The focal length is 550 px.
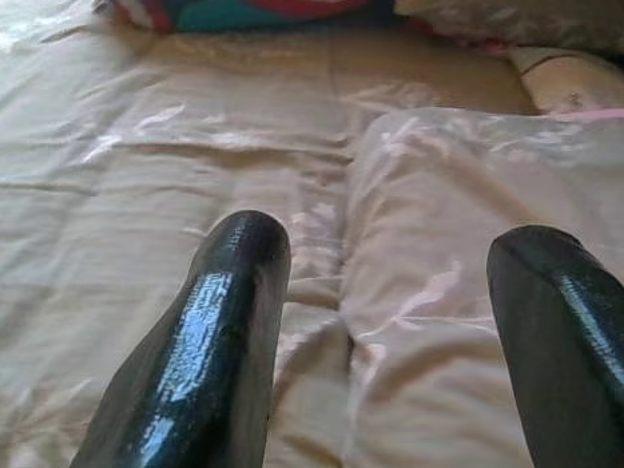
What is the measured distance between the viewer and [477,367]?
33.5 cm

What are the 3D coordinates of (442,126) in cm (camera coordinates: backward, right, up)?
(-53.1, 13.3, 10.9)

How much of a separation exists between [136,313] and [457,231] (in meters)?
0.281

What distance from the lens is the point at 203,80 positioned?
756 mm

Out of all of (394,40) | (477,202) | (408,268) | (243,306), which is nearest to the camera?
(243,306)

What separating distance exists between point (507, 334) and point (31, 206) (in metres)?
0.566

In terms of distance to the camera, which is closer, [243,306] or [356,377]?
[243,306]

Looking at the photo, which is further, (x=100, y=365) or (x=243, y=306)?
(x=100, y=365)

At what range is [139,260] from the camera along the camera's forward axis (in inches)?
20.55

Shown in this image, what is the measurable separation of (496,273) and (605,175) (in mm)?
439

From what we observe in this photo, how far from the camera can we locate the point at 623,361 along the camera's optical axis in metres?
0.061

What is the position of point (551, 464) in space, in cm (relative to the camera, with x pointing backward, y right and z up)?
(-7.9, 3.6, -3.5)

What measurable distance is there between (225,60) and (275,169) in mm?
255

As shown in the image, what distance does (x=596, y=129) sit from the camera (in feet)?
1.726

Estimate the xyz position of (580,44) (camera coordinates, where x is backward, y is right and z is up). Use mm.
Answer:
(-814, 430, 303)

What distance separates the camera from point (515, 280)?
0.091 metres

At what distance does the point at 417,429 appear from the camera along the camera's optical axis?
316 millimetres

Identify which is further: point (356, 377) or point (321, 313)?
point (321, 313)

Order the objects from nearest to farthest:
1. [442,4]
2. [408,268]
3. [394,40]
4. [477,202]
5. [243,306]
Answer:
[243,306] → [408,268] → [477,202] → [442,4] → [394,40]

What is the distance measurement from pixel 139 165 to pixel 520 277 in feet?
1.935

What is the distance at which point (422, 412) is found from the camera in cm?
32.2

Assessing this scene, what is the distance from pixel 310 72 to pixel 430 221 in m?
0.424

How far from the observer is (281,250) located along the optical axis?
9.8cm
